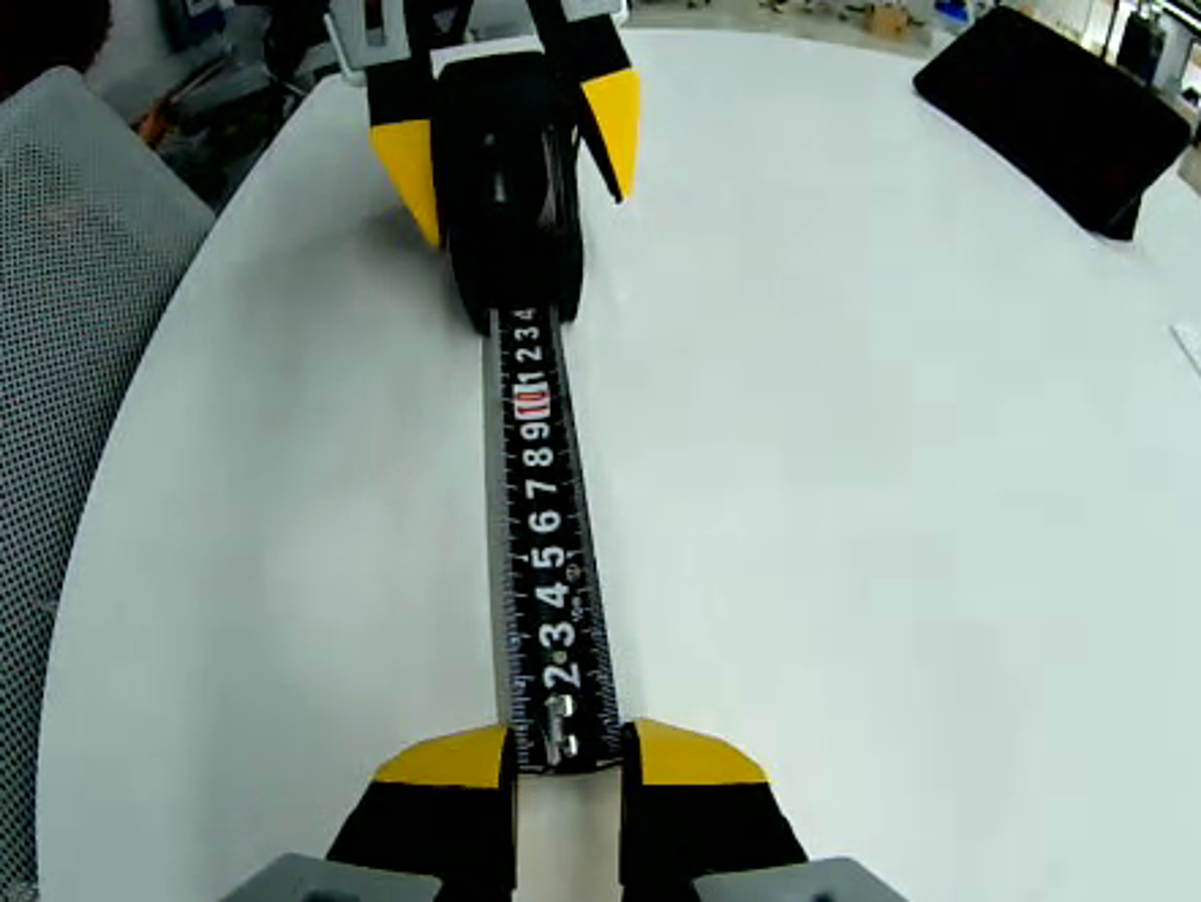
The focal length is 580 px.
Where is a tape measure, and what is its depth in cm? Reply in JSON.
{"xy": [559, 688], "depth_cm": 11.6}
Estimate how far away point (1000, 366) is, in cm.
17.9
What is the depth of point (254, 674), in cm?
12.9
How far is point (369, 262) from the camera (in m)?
0.24
